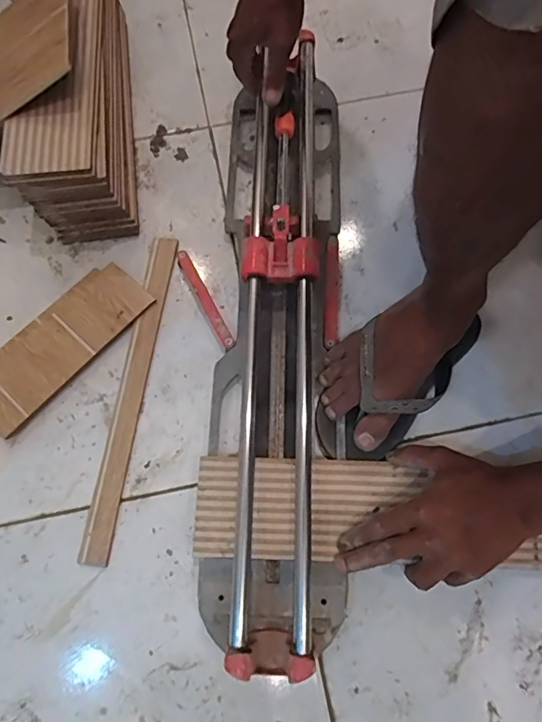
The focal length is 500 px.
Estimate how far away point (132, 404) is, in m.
0.579
